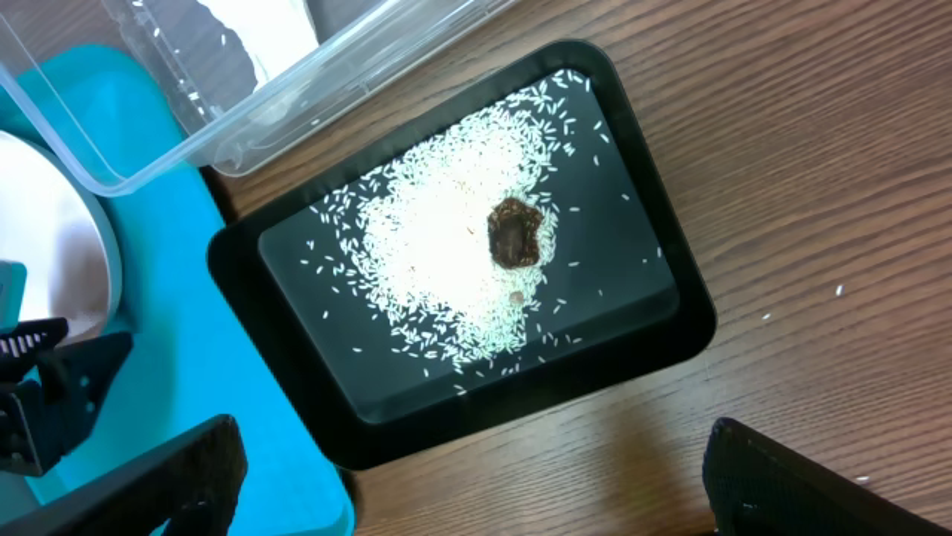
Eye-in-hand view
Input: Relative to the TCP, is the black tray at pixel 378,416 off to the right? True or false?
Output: False.
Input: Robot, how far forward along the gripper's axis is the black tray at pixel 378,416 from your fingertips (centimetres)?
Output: 21.6
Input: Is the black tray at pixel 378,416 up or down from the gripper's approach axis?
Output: down
